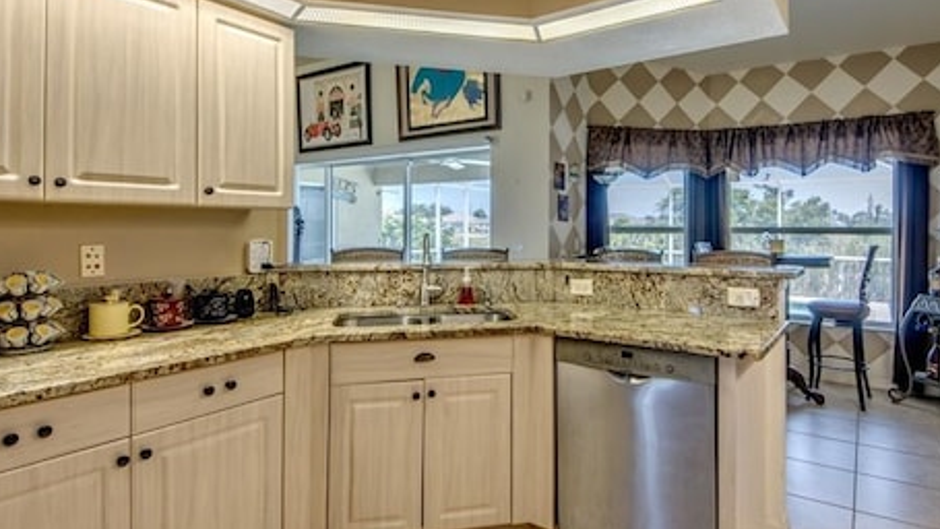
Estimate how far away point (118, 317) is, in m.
1.85
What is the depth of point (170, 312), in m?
1.98
